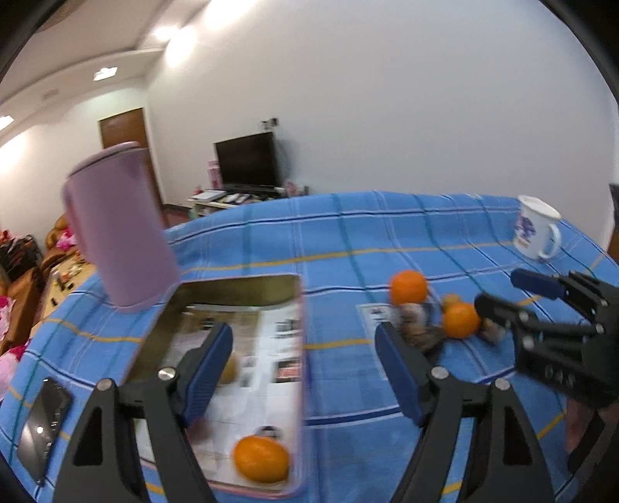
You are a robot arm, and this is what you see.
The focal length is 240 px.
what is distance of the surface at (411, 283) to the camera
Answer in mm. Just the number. 233
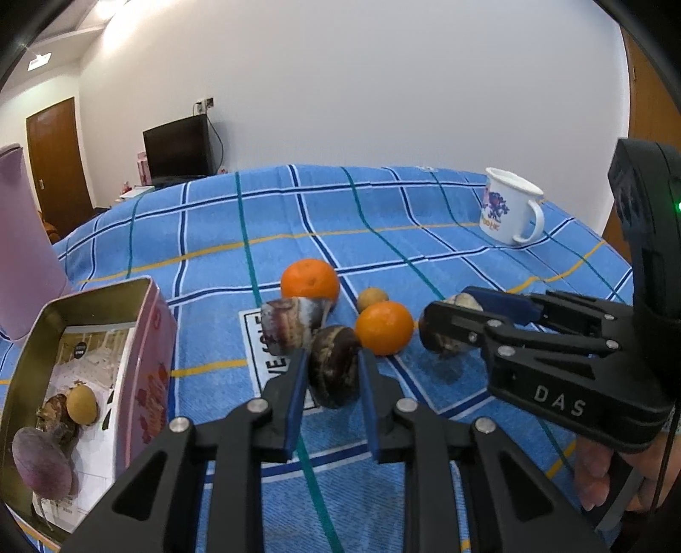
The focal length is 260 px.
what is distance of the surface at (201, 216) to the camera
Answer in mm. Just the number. 289
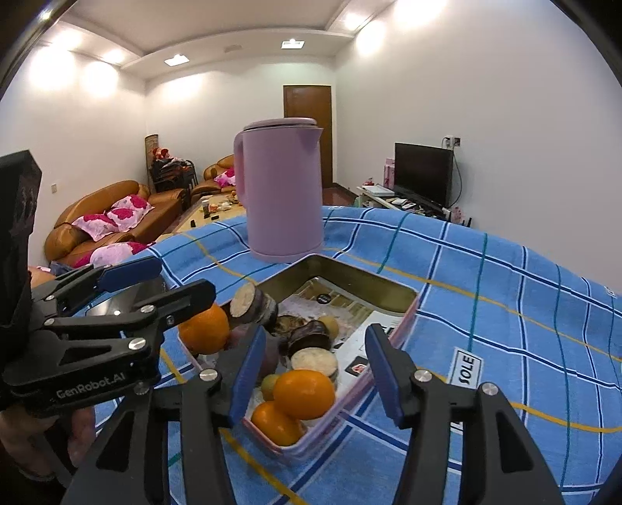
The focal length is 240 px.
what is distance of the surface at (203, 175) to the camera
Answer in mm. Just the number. 3670
